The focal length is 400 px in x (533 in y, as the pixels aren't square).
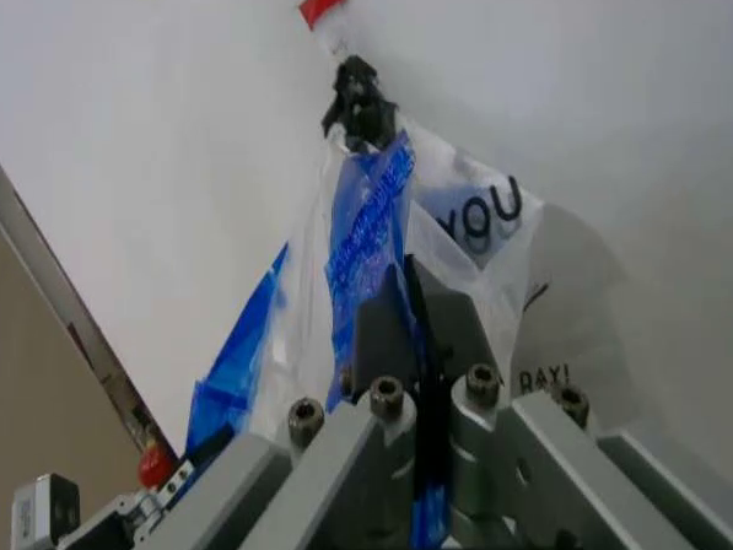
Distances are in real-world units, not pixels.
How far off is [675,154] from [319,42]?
0.365 meters

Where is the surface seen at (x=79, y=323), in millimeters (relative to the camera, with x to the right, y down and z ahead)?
(-2236, 283, 3045)

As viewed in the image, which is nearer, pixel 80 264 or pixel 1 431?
pixel 80 264

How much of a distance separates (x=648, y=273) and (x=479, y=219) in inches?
6.62

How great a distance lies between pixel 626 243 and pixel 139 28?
646 mm

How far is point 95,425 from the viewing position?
184.8cm

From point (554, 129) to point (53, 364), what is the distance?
219.8 cm

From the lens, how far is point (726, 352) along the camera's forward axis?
383 millimetres

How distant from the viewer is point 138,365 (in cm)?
83.0

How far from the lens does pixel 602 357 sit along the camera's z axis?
0.406 meters

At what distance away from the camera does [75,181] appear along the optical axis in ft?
2.366

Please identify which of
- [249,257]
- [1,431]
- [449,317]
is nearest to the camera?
[449,317]

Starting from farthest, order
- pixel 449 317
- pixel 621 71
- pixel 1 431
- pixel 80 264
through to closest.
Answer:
pixel 1 431
pixel 80 264
pixel 621 71
pixel 449 317

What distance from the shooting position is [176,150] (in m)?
0.600

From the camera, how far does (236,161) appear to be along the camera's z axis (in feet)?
1.839

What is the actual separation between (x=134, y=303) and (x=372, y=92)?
0.594m

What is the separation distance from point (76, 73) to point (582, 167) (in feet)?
2.422

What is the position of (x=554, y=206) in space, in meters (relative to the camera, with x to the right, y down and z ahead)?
(0.185, -0.050, 0.394)

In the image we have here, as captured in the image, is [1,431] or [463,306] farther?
[1,431]

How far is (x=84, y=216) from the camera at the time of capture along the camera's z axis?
74.3 cm

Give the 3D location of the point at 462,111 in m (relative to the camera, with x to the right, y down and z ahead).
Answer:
(0.099, -0.128, 0.417)

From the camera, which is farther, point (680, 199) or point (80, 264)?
point (80, 264)

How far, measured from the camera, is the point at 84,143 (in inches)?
26.65
